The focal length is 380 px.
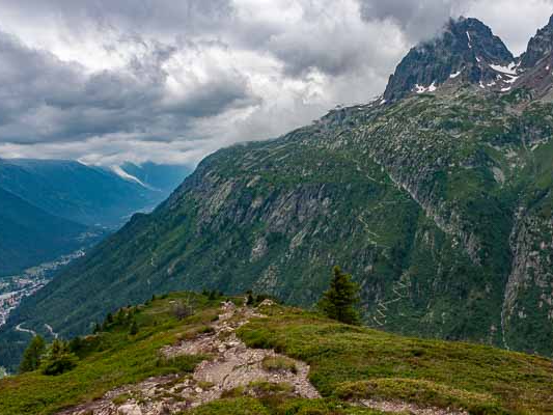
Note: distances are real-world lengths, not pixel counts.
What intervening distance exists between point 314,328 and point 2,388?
37.7 metres

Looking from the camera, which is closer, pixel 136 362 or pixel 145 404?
pixel 145 404

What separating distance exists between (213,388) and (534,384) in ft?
90.9

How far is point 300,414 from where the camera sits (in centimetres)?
2517

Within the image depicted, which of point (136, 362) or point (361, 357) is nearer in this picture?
point (361, 357)

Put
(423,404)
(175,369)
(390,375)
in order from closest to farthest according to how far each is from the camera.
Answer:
(423,404) < (390,375) < (175,369)

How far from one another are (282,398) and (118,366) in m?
24.6

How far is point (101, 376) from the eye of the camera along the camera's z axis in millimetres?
41287

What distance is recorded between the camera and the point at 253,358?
133 ft

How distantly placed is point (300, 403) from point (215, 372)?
14.2m

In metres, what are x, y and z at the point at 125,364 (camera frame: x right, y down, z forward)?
(-18.14, 19.10, 44.31)

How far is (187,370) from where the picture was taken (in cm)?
3972

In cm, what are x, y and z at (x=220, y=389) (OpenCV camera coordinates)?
(-510, 1671, 3380)

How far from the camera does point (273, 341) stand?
43561 millimetres

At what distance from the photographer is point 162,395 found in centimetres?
3246

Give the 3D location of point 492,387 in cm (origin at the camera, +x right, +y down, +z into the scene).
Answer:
(1744, 1478, 3096)

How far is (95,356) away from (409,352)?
1913 inches

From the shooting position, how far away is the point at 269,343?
43.7 metres

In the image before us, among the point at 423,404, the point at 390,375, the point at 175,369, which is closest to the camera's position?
the point at 423,404

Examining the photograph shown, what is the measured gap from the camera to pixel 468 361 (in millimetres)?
37119

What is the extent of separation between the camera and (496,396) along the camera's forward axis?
1146 inches

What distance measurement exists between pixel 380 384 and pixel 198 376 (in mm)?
18649

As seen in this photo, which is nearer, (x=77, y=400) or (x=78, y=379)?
(x=77, y=400)
